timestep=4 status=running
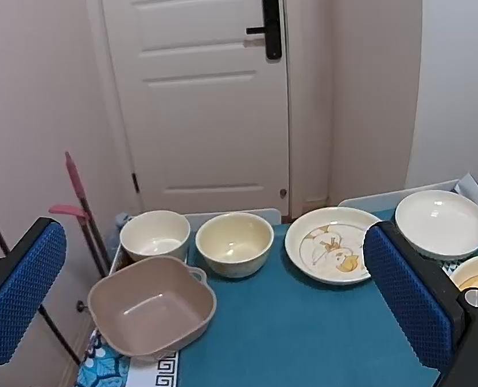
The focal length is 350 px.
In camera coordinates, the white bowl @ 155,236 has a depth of twenty-five inches.
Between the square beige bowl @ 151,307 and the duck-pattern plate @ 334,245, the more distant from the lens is the duck-pattern plate.
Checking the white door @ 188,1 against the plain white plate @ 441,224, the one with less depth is the plain white plate.
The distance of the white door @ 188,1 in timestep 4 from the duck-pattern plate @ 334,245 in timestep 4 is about forty-three inches.
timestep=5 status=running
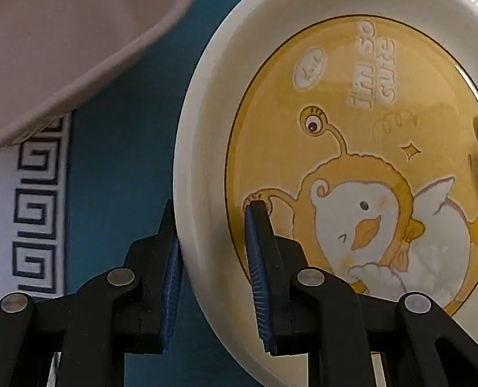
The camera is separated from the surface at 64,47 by six inches.
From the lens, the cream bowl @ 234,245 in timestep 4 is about twenty-four inches away.
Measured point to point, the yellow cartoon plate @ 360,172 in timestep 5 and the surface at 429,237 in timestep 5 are two inches apart.
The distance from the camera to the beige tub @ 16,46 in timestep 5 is six inches.
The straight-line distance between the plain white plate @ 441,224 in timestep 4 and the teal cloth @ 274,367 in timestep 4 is sixteen inches.
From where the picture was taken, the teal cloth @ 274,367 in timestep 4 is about eighteen inches away.
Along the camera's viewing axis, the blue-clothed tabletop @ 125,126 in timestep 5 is seven inches out.
